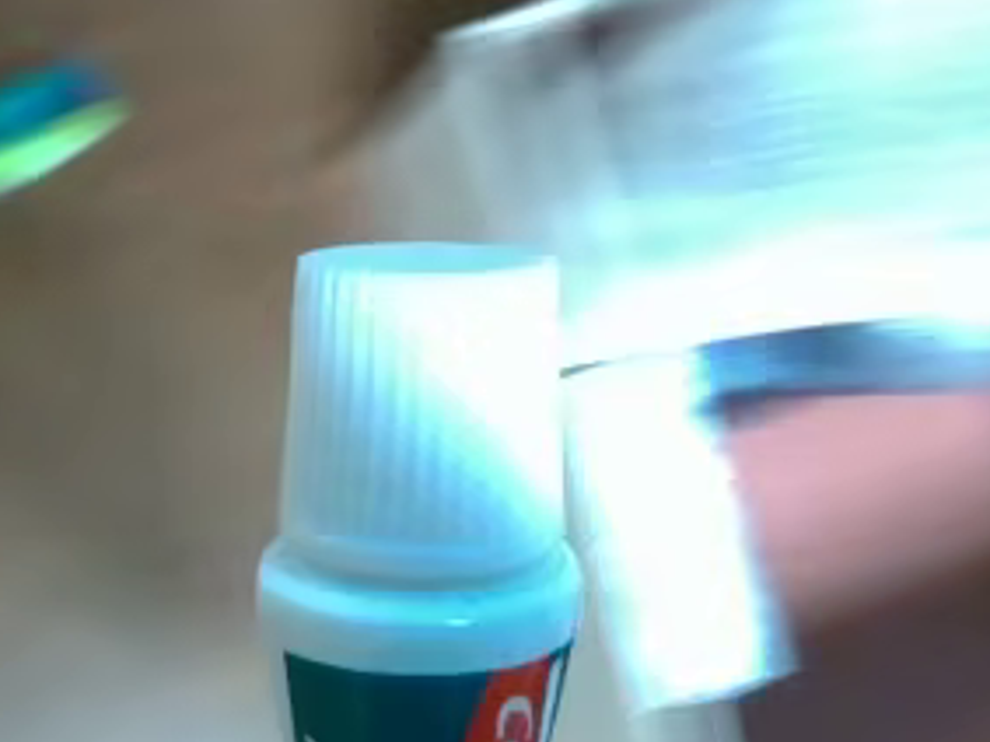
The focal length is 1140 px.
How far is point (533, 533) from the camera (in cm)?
6.7
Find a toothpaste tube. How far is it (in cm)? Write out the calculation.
Location: (418, 575)
Edges: (281, 682), (561, 682)
Size in the image = 561 - 281 = 280 px
True size ≈ 1.6 cm
Depth = focal length * true size / size in the image = 1140 * 1.6 / 280 = 6.5 cm
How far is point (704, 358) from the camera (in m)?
0.28
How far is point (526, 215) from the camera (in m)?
0.20
